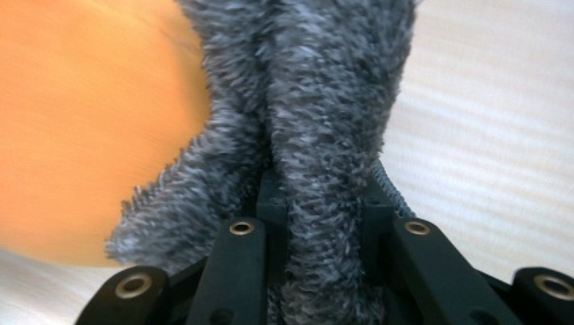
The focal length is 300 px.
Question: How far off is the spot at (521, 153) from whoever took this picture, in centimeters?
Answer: 17.0 cm.

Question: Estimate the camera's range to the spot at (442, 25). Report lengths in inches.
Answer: 8.3 in.

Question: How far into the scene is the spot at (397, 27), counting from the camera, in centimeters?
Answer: 7.3 cm.

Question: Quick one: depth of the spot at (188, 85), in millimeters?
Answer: 122 mm.

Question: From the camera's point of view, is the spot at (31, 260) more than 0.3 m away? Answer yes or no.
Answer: No.

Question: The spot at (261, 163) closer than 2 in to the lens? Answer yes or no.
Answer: No.

